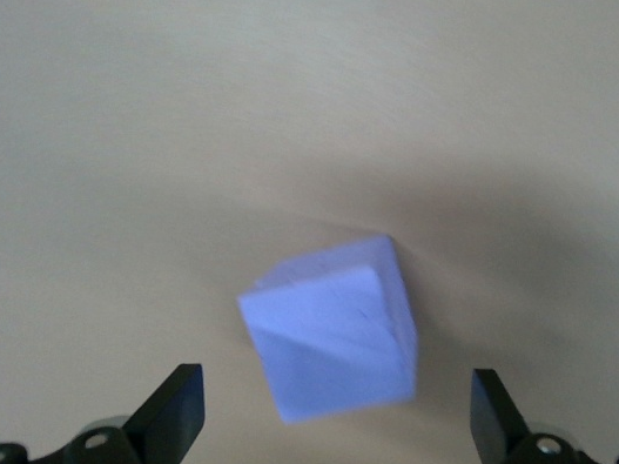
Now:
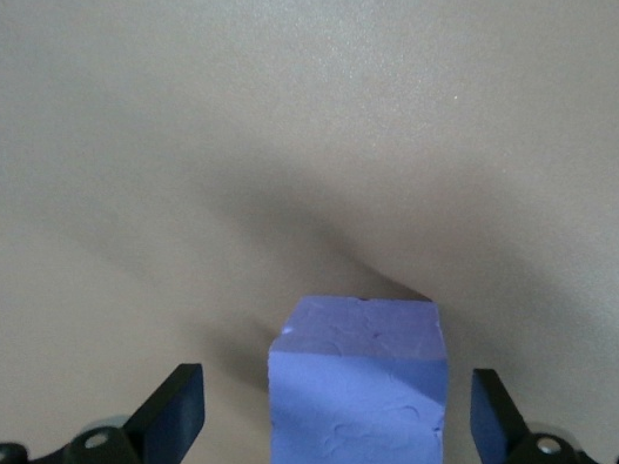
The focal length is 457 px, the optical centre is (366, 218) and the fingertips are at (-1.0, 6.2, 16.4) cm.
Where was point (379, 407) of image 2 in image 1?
[337, 319]
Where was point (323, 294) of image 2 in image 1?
[294, 256]
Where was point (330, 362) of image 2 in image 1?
[287, 296]
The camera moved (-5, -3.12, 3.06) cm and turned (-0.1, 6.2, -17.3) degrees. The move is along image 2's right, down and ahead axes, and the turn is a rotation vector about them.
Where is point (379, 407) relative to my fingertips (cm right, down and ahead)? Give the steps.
In image 1: (337, 319)
Lens distortion: small
Corrected for the turn = (337, 319) rotated by (0.1, -6.2, 17.3) degrees = (258, 299)
Parallax in x = 258 - 379 = -121 px
Pixels from centre = 258 - 366 = -108 px
Depth = (focal length · move right - pixels from centre · move ahead) / parallax = (457 · (-5) - (-108) · 3.06) / (-121) = (-2285 - (-330.48)) / (-121) = -1954.52 / (-121) = 16.2 cm
Right of the camera = (x - centre x) · depth / focal length = (379 - 366) · 16.2 / 457 = 0.5 cm
Down from the camera = (y - centre y) · depth / focal length = (407 - 218) · 16.2 / 457 = 6.7 cm
From the fingertips = (right, down, depth) - fingertips = (0.5, 6.7, 16.2) - (-1.0, 6.2, 16.4) = (1.5, 0.5, -0.2) cm
Between the fingers? yes
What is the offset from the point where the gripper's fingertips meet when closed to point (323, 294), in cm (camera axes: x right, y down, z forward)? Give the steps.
In image 1: (294, 256)
Lens distortion: small
Corrected for the turn = (294, 256) rotated by (0.1, -6.2, 17.3) degrees = (235, 225)
Parallax in x = 235 - 323 = -88 px
Pixels from centre = 235 - 366 = -131 px
Depth = (focal length · move right - pixels from centre · move ahead) / parallax = (457 · (-5) - (-131) · 3.06) / (-88) = (-2285 - (-400.86)) / (-88) = -1884.14 / (-88) = 21.4 cm
Right of the camera = (x - centre x) · depth / focal length = (323 - 366) · 21.4 / 457 = -2.0 cm
Down from the camera = (y - centre y) · depth / focal length = (294 - 218) · 21.4 / 457 = 3.6 cm
From the fingertips = (right, down, depth) - fingertips = (-2.0, 3.6, 21.4) - (-1.0, 6.2, 16.4) = (-1.0, -2.6, 5.0) cm
Between the fingers? no
